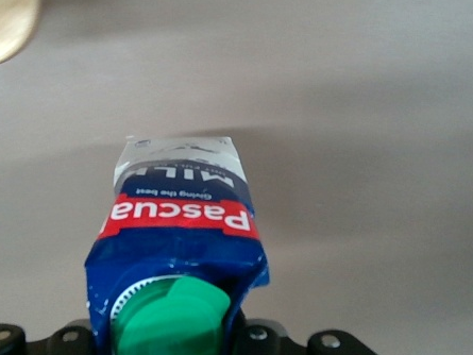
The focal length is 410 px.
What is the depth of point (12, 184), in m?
0.40
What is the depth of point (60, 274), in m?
0.42
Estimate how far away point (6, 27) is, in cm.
36.2
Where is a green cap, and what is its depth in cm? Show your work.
Pixel: (169, 340)
Edge pixels: (111, 337), (222, 337)
Apparent span = 222 - 111 = 111 px
Real span ≈ 3.1 cm
Depth = focal length * real span / apparent span = 410 * 3.1 / 111 = 11.5 cm
